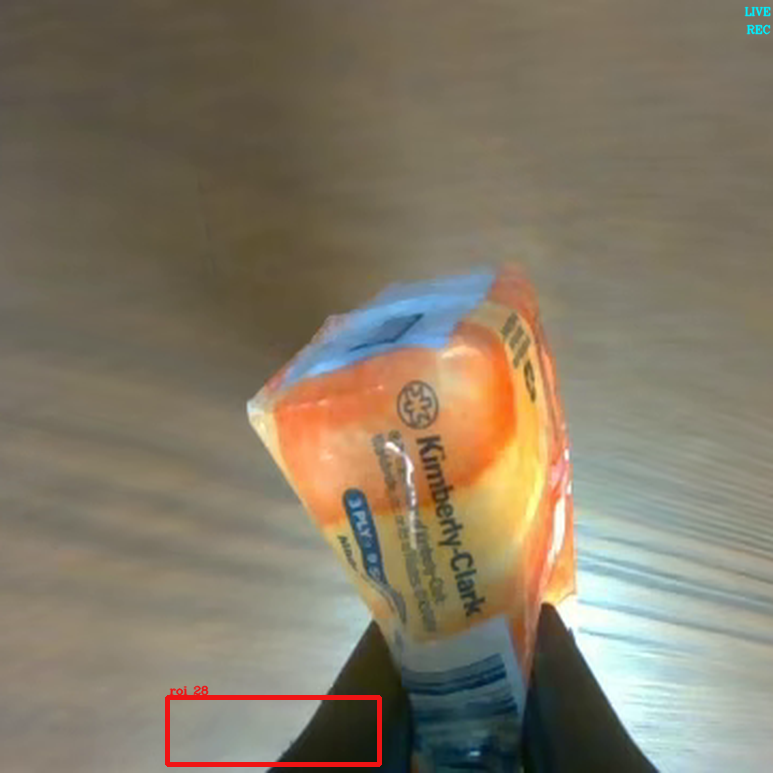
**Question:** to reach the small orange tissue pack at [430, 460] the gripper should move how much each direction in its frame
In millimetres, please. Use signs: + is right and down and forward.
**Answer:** -2, -41, -22

